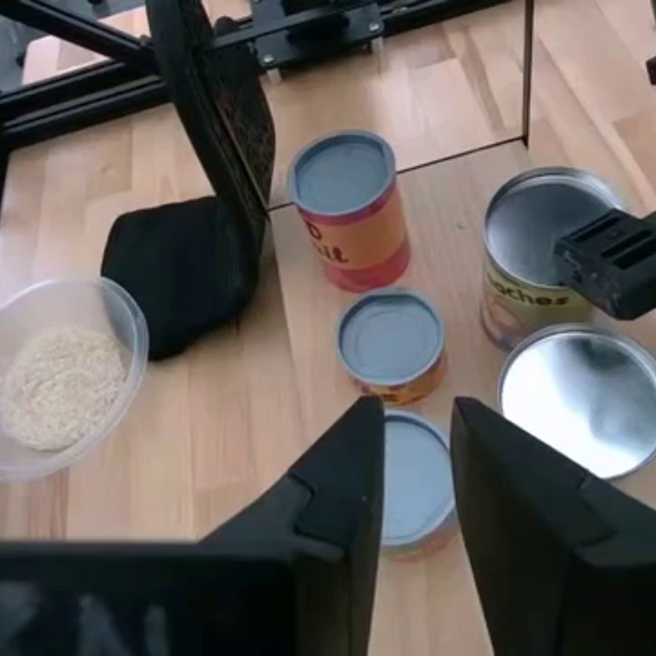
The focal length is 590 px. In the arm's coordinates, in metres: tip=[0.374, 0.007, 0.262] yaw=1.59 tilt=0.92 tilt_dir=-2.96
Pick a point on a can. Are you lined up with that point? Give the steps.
Can: pixel (345, 188)
Going straight down, the gripper lands at: (475, 597)
Error right in the picture ≈ -0.051 m
Error up in the picture ≈ 0.206 m
Picture right, in the arm's axes = (cos(yaw), sin(yaw)) = (cos(1.59), sin(1.59)) = (-0.019, 1.000)
Picture up, in the arm's axes = (-sin(yaw), cos(yaw)) = (-1.000, -0.019)
Move = error right × picture right + error up × picture up = -0.051 × (-0.019, 1.000) + 0.206 × (-1.000, -0.019) = (-0.205, -0.055) m
Goal = tip + move = (0.374, 0.007) + (-0.205, -0.055) = (0.169, -0.048) m
Length of the move = √((-0.205)² + (-0.055)²) = 0.212 m
Lined up (within 0.02 m)? 0.212 ≥ 0.02, so no
